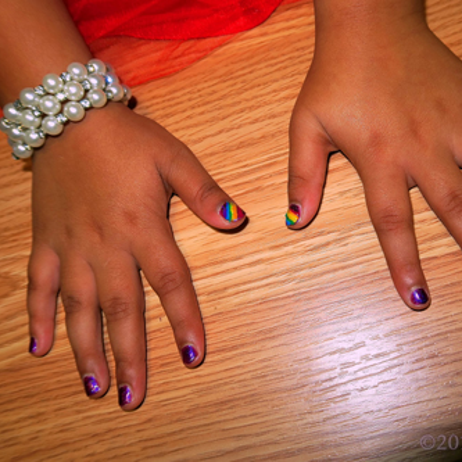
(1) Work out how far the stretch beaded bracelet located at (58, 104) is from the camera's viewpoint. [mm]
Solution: Roughly 211 mm.
